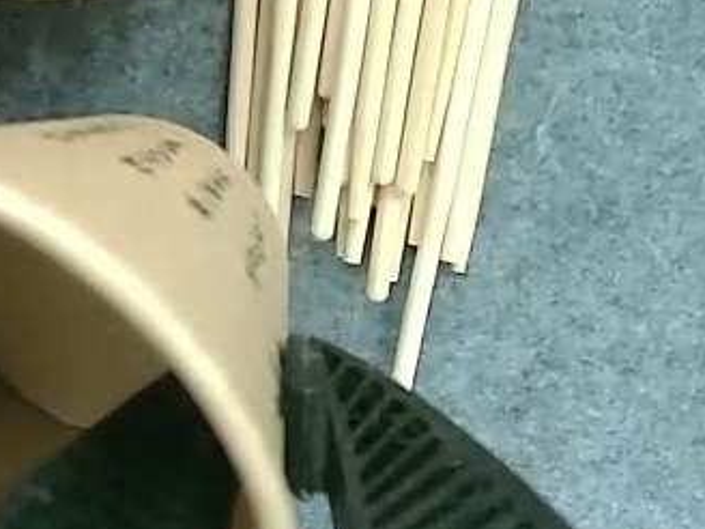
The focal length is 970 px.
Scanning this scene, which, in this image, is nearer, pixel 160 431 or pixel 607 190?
pixel 160 431

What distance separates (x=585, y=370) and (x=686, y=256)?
39 mm

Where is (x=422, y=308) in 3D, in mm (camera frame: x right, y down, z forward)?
(17, 11, 238)

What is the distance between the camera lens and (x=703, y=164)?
0.792 feet

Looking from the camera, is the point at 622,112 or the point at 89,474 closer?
the point at 89,474

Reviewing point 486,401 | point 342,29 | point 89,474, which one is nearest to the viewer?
point 89,474

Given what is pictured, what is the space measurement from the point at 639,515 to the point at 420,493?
18.3cm

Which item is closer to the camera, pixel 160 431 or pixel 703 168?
pixel 160 431

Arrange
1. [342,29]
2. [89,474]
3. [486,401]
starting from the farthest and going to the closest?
1. [486,401]
2. [342,29]
3. [89,474]

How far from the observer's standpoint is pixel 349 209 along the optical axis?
228mm

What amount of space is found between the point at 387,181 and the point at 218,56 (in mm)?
50

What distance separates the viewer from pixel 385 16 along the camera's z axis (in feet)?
0.706

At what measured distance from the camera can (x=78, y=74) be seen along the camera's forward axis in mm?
225

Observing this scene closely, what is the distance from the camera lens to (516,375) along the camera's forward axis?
252mm

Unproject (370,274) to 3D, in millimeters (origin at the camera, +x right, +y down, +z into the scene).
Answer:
(4, 2, 236)

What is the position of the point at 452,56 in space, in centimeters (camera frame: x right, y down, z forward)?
(2.3, -4.8, 22.2)

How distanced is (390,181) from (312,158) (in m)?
0.019

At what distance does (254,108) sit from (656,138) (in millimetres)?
100

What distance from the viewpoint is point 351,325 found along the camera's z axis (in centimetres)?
24.5

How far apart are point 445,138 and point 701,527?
0.129 m

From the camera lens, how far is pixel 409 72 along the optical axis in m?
0.219

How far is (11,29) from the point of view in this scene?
0.727 ft

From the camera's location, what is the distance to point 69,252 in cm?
8.9
